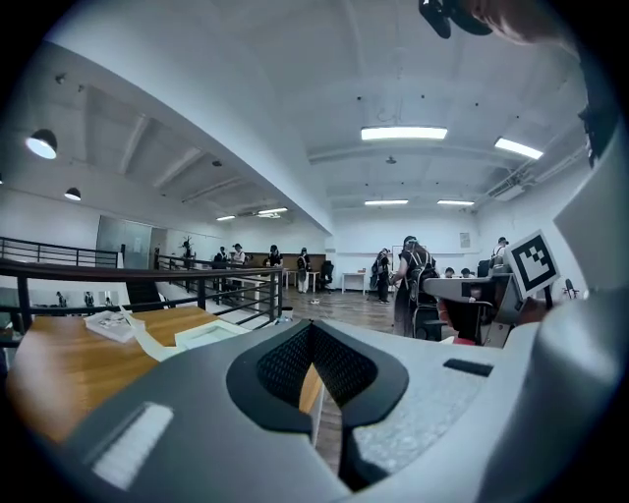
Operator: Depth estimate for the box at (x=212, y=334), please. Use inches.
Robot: Around 20.6 inches.
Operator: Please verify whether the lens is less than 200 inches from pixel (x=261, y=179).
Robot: Yes.
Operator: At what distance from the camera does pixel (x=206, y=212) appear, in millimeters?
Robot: Around 5995 millimeters.
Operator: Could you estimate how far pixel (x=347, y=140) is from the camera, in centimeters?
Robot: Around 264.7 centimeters.
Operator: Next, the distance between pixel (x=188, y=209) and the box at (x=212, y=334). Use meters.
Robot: Around 7.232 meters.
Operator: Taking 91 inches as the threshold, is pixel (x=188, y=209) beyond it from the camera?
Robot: Yes.
